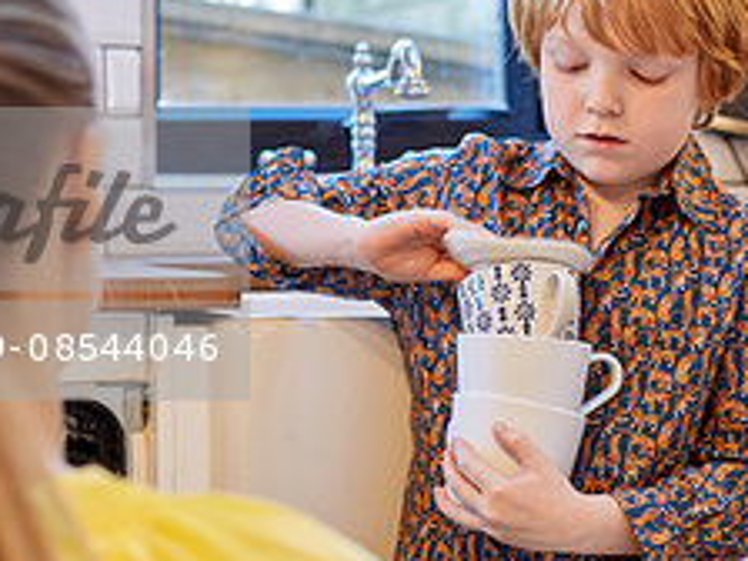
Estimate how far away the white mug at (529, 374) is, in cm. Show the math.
Endpoints: (457, 355), (621, 384)
True size ≈ 11.5 cm
Size in the image = √((621 − 457)² + (384 − 355)²) = 167 px
Focal length ≈ 1770 px
Depth = focal length × true size ÷ size in the image = 1770 × 11.5 ÷ 167 = 121.9 cm
